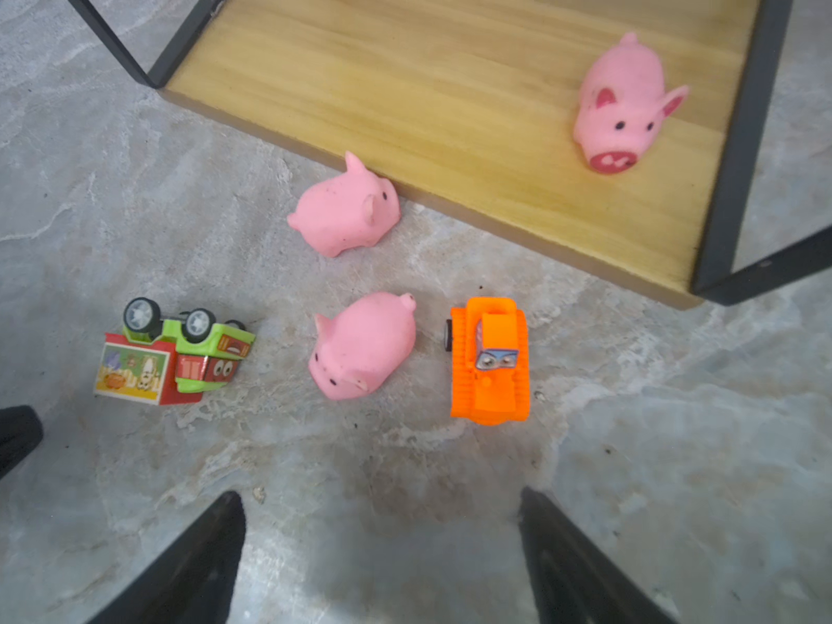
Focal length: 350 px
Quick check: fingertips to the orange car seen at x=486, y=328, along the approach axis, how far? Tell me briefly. Around 4.3 cm forward.
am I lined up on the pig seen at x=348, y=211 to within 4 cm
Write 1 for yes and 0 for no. 0
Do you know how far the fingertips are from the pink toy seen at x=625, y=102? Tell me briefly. I estimate 16.1 cm.
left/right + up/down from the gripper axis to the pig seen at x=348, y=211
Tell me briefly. Move 1.2 cm left and 5.6 cm up.
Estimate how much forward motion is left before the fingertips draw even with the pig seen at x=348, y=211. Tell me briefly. Estimated 8.7 cm.
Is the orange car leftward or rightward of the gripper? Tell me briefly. Right, judging by the image.
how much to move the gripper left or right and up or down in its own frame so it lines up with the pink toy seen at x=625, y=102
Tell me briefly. The gripper should go 9.5 cm right and 9.4 cm up.
